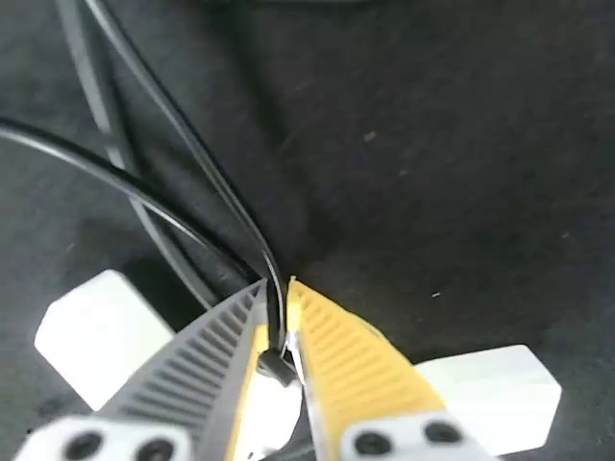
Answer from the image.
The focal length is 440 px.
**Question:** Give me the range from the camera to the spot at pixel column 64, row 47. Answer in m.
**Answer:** 0.10 metres

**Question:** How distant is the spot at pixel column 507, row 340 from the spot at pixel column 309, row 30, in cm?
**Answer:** 12 centimetres

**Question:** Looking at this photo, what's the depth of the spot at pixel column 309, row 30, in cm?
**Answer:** 10 centimetres

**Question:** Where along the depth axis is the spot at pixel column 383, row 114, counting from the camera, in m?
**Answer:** 0.11 metres

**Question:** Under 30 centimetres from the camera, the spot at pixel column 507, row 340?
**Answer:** Yes

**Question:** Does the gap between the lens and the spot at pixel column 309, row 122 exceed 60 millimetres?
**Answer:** Yes

